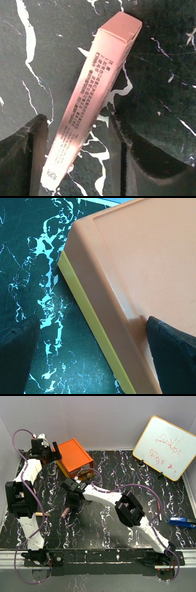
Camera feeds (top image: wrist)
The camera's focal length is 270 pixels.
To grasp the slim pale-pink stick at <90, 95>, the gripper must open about 1.5 cm.
